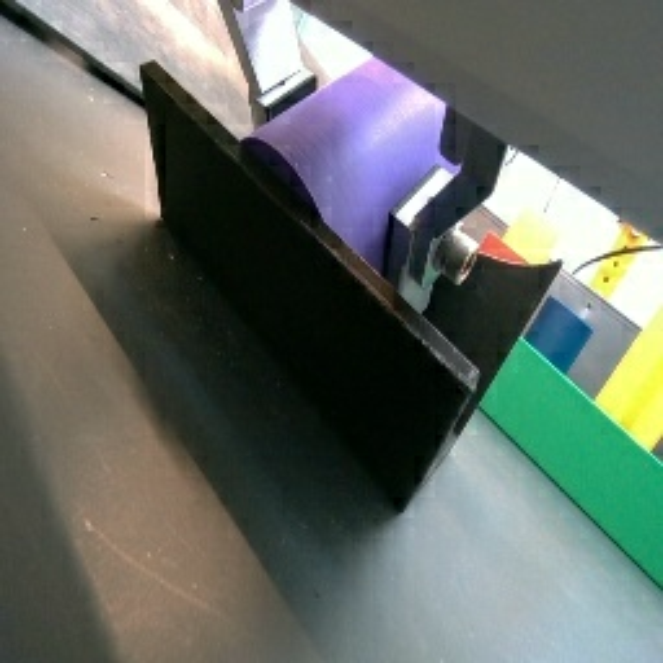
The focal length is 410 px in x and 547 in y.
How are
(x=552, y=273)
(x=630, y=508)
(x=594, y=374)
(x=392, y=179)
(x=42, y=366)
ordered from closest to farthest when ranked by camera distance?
(x=42, y=366)
(x=392, y=179)
(x=552, y=273)
(x=630, y=508)
(x=594, y=374)

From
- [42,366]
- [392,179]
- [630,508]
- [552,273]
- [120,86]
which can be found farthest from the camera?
[120,86]

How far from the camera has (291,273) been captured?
0.349 ft

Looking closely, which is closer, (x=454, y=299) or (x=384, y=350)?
(x=384, y=350)

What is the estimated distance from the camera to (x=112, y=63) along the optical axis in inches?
11.01

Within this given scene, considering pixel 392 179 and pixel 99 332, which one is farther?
pixel 392 179

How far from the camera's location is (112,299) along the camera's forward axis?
9.6 cm

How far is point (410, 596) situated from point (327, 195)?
7.3cm

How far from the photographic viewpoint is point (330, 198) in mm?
103

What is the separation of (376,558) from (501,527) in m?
0.086

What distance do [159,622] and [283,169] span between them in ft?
0.260

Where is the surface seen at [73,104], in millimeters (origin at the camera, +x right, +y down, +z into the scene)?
(-121, -82, 193)

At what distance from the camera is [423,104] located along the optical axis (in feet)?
0.407

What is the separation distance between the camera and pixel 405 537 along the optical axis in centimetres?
10.2

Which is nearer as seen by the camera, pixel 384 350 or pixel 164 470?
pixel 164 470

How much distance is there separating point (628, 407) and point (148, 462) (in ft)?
1.336

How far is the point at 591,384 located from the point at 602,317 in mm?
69

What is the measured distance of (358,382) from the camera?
0.103 meters

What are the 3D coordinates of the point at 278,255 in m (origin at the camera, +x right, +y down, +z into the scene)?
(-0.012, -0.015, 0.108)

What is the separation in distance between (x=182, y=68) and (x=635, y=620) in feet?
1.327

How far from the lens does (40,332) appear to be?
0.239 ft

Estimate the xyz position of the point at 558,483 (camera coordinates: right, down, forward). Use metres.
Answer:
(0.166, 0.081, 0.284)

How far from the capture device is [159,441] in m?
0.072
